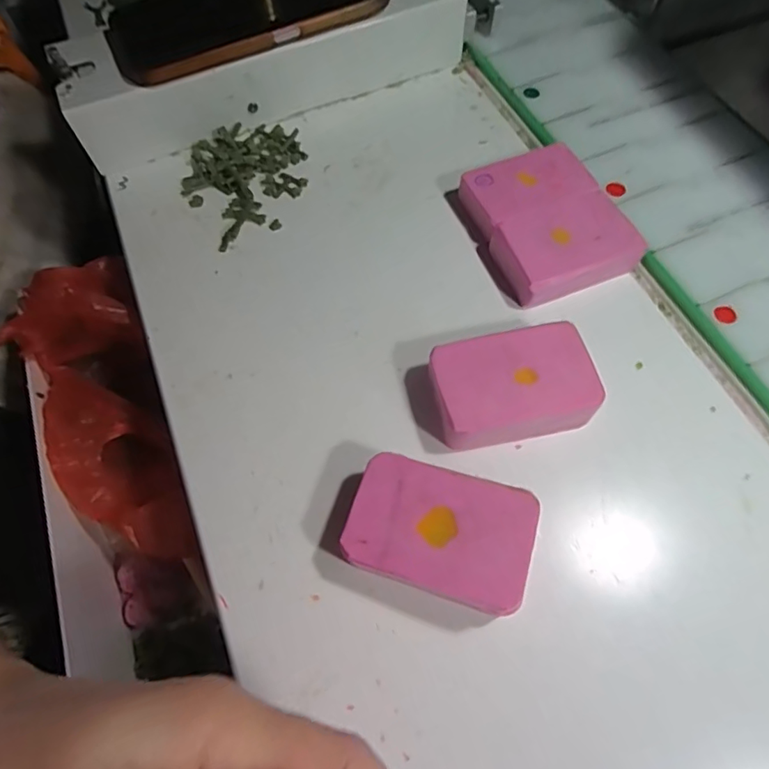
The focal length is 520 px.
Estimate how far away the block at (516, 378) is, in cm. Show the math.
Edge pixels: (436, 402), (596, 368)
Real size ≈ 7.6 cm
Size in pixels = √((596 - 436)² + (402 - 368)²) = 164 px
Depth = focal length · real size / size in pixels = 520 · 7.6 / 164 = 24.1 cm
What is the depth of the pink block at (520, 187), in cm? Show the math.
Edge pixels: (467, 213), (578, 158)
Real size ≈ 7.0 cm
Size in pixels = √((578 - 467)² + (213 - 158)²) = 124 px
Depth = focal length · real size / size in pixels = 520 · 7.0 / 124 = 29.4 cm
